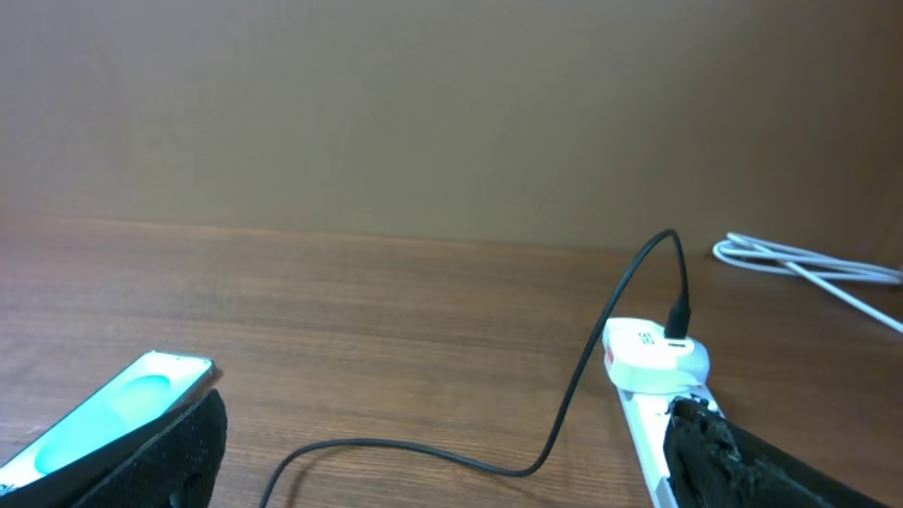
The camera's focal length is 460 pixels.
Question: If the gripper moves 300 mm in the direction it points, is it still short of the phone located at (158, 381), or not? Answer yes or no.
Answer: no

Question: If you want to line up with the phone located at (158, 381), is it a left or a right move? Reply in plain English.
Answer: To line up with the phone located at (158, 381), the gripper must shift left.

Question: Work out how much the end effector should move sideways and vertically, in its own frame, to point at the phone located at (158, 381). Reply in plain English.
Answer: The sideways and vertical offset from the gripper's axis to the phone located at (158, 381) is 229 mm to the left and 171 mm down.

